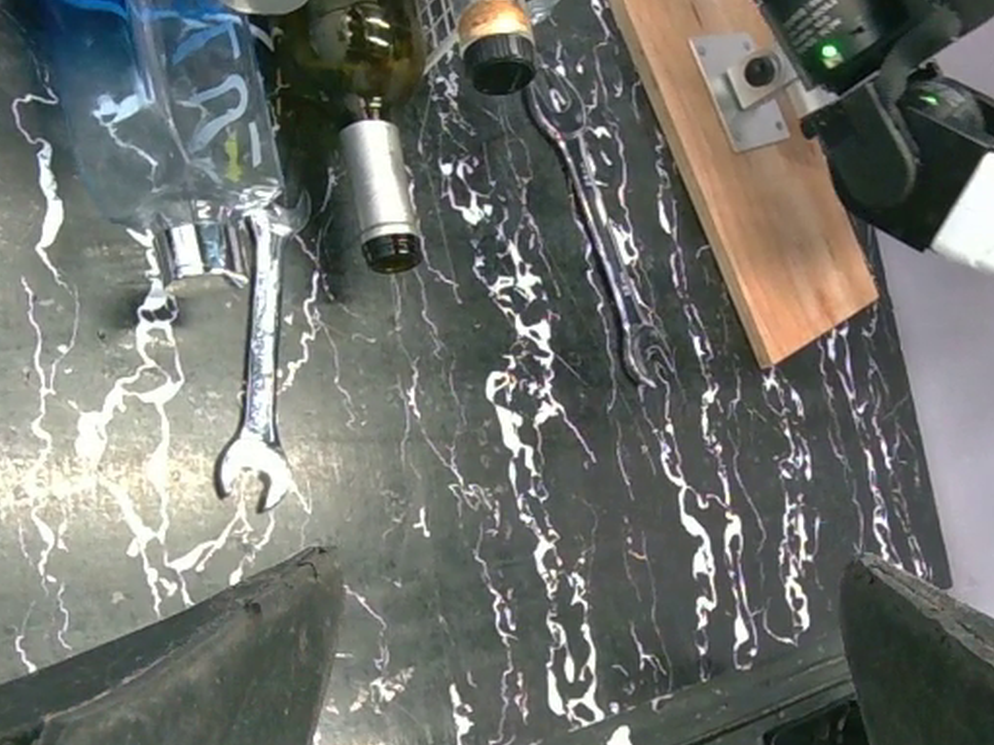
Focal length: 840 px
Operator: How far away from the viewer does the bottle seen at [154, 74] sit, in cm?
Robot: 34.1
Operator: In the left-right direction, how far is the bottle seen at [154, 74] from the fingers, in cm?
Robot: 18.1 left
